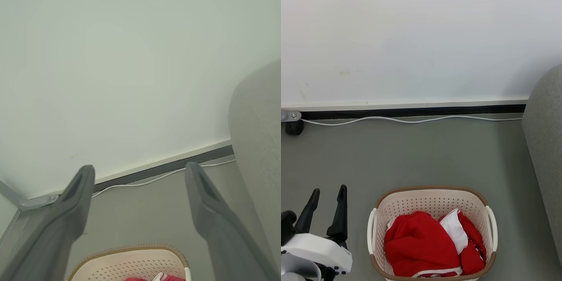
far object the basket at <124, 264> vs the spot at <210, 224>: The basket at <124, 264>
3D dist the basket at <124, 264> to the spot at <210, 224>: 0.532 m
the spot at <251, 2>/the spot at <267, 78> farther from lens: The spot at <251, 2>
d_depth(the spot at <201, 75>, the spot at <279, 115>): 0.315 m
the spot at <162, 81> to the spot at <201, 75> dist: 0.115 m
depth at the spot at <181, 31>: 0.594 m
the spot at <162, 81> camera distance: 0.679 m
straight-line distance the spot at <251, 2> to the spot at <181, 31>: 0.174 m
